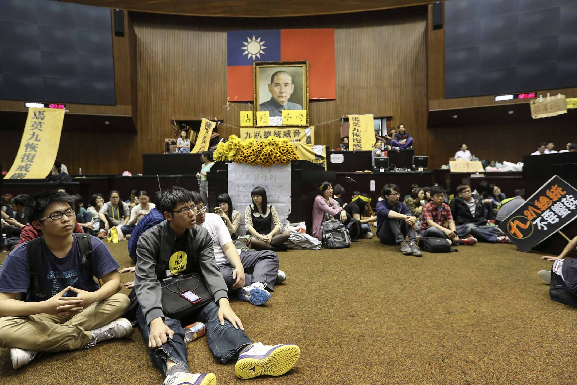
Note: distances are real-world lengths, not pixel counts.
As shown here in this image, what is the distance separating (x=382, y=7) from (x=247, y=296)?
1127cm

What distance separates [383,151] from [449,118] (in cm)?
331

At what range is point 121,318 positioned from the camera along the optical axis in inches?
82.7

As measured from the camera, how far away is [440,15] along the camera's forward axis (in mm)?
10148

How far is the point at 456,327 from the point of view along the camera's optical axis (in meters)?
2.18

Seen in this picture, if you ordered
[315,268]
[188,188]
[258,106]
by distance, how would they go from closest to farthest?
[315,268] < [188,188] < [258,106]

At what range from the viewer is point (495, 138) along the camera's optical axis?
35.9ft

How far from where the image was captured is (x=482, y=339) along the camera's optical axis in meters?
2.01

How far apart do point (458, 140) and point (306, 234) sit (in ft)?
27.8

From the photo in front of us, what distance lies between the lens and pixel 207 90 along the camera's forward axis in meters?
11.8

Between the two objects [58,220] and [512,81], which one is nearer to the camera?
[58,220]

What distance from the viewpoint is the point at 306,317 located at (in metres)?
2.38

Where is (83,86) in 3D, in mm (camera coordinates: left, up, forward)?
(6117, 3168, 10156)

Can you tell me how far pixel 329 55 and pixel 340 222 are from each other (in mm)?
8476

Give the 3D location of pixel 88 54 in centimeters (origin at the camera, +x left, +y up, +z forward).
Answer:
(600, 414, 1020)

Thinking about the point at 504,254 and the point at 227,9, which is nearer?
the point at 504,254

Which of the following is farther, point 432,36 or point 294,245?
point 432,36

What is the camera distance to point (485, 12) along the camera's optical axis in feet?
31.8

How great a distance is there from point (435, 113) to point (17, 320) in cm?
1094

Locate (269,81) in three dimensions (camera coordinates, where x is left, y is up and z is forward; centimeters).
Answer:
(65, 384, 1174)

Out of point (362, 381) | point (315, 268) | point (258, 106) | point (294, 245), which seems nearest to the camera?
point (362, 381)

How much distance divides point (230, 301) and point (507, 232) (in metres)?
3.91

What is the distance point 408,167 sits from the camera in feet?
28.6
